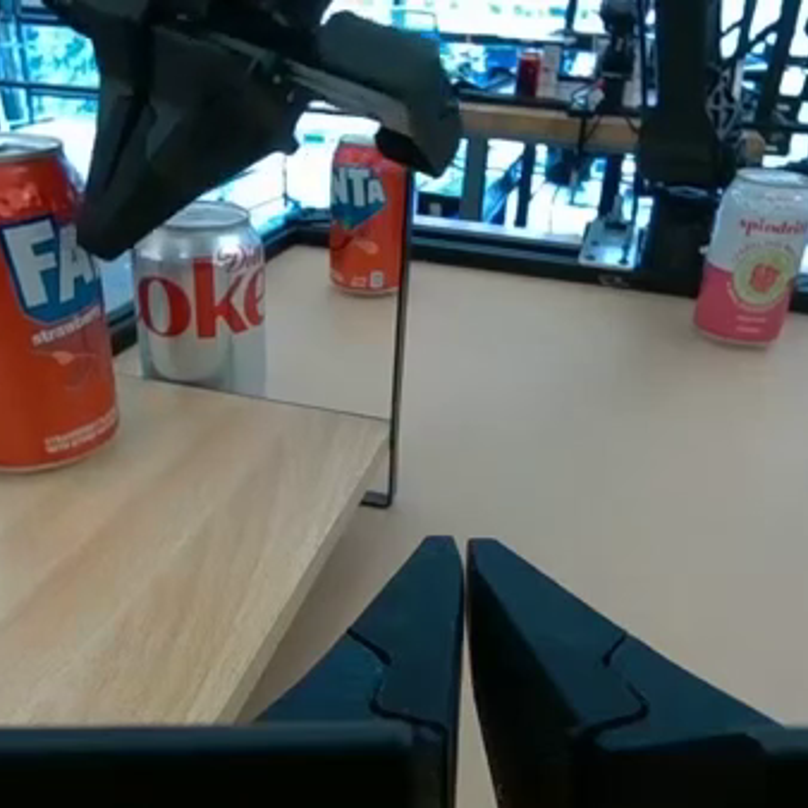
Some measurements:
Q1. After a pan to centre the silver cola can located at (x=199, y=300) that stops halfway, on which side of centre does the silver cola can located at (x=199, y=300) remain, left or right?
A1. left

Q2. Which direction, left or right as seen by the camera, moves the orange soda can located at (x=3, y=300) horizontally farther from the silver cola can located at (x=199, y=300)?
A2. left

